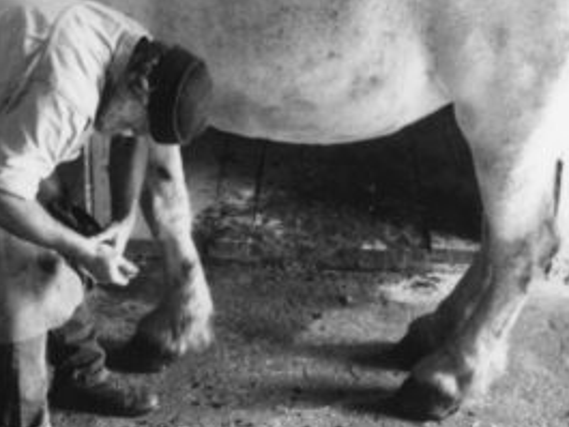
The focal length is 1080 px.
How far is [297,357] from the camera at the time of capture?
4.12 m

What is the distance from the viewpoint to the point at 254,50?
3.59 meters

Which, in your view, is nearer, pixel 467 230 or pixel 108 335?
pixel 108 335

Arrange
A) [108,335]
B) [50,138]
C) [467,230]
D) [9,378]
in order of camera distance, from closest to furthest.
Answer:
[50,138], [9,378], [108,335], [467,230]

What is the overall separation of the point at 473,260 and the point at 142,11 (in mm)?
1705

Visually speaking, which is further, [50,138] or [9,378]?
[9,378]

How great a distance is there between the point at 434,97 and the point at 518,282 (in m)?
0.72

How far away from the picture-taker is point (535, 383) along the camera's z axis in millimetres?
3994

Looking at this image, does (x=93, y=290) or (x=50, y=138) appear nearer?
(x=50, y=138)

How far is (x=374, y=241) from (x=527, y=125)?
1.46 meters

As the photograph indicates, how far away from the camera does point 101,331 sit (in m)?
4.23

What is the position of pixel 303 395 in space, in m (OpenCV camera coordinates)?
(0.07, 0.65, 3.87)

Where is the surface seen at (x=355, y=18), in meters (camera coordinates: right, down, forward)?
(0.23, -0.63, 3.47)

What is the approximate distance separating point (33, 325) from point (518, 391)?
1803mm

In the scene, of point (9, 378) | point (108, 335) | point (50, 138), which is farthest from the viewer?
point (108, 335)

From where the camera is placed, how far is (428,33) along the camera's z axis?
3509 mm

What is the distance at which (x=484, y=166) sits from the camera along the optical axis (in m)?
3.66

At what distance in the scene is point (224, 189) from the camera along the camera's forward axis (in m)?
5.43

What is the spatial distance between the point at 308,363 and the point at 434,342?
492 millimetres

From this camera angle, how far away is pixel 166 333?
401cm

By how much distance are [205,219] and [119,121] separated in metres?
2.29

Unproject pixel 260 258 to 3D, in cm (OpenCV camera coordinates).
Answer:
(-11, 20, 480)

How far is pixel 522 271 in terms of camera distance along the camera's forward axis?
3.78 m
